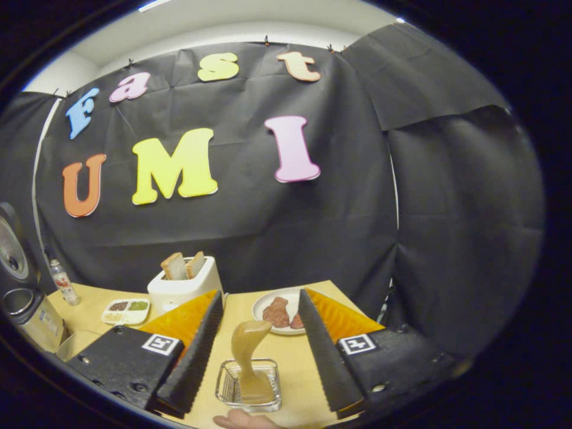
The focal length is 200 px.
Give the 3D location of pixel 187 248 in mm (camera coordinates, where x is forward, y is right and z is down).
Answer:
(603, -346, 136)

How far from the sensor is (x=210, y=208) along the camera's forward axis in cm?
62.3

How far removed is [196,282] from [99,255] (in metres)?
0.582

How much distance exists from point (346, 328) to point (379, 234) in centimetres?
75.4

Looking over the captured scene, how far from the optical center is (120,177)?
1.719ft

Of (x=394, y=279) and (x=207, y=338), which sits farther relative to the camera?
(x=394, y=279)

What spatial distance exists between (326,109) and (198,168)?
23.25 inches

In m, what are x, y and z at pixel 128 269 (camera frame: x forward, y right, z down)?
(0.531, -0.608, 0.248)

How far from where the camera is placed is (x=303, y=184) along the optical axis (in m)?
0.674

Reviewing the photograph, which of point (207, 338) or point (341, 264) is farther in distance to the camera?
point (341, 264)

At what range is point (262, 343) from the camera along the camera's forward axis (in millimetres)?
315

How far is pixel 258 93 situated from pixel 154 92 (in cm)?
50.2

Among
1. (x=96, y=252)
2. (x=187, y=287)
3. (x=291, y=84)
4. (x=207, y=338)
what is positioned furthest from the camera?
(x=291, y=84)

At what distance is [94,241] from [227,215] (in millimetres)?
591

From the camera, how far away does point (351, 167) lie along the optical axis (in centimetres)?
71.1

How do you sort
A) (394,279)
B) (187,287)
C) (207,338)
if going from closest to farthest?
(207,338) → (187,287) → (394,279)

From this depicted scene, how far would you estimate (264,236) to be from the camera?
65.7 centimetres

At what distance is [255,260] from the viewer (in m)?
0.654

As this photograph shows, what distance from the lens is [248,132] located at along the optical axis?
65.4cm

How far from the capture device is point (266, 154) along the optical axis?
25.83 inches

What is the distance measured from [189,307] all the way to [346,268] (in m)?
0.720

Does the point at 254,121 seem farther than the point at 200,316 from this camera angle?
Yes

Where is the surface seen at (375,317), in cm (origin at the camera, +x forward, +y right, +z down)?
(81.8, 51.6, 62.3)
